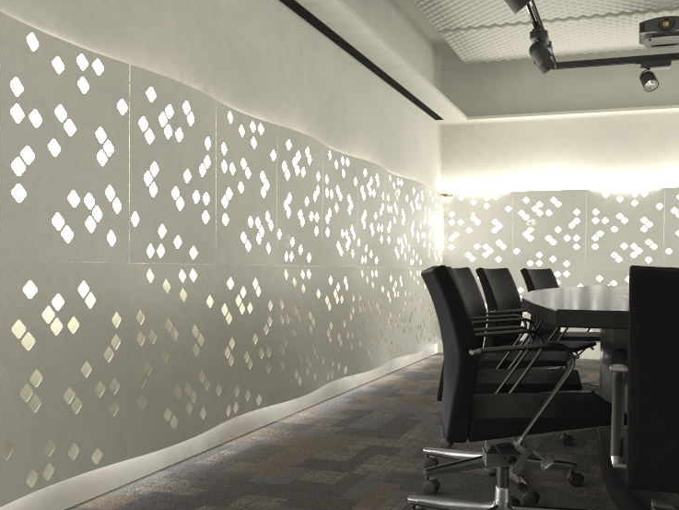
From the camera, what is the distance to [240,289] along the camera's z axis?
135 inches

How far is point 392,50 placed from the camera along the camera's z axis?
486cm

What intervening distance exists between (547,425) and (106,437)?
139 centimetres

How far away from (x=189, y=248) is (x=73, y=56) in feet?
2.89

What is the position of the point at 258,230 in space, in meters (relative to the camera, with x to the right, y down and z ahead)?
(-0.36, -0.11, 3.59)

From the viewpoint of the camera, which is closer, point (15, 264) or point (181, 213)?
point (15, 264)

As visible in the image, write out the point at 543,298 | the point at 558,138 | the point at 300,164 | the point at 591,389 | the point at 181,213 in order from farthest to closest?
the point at 558,138, the point at 591,389, the point at 300,164, the point at 181,213, the point at 543,298

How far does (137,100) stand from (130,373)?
910mm

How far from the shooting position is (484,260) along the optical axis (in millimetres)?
7036

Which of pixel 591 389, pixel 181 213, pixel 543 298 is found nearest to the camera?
pixel 543 298

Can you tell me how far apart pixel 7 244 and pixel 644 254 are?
557 centimetres

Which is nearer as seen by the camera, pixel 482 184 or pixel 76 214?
pixel 76 214

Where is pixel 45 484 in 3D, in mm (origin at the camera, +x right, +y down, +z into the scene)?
(-847, 661, 2320)

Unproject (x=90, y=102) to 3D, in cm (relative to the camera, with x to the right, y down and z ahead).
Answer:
(-76, -47, 252)

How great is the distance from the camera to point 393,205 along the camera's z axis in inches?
225

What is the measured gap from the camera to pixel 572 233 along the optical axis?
22.4 ft

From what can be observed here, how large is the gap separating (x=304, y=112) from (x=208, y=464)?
199 cm

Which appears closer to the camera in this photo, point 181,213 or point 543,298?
point 543,298

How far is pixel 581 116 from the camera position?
22.5 feet

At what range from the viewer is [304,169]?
4.11 metres

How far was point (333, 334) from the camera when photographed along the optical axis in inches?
179

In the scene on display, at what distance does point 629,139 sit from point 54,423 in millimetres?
5694

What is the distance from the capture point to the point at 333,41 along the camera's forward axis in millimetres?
4648
